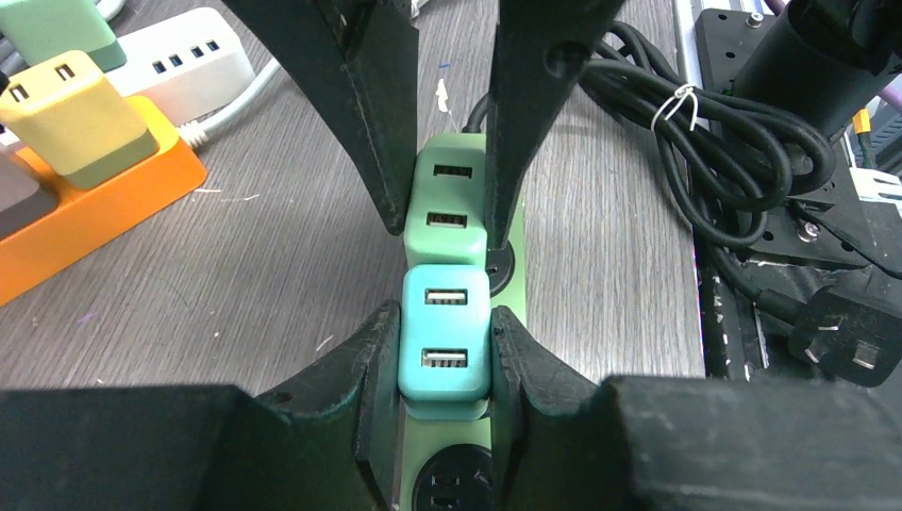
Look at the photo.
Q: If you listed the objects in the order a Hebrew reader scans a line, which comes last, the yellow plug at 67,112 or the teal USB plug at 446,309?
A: the yellow plug
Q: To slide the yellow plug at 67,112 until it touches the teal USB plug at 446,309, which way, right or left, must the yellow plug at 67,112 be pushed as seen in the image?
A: right
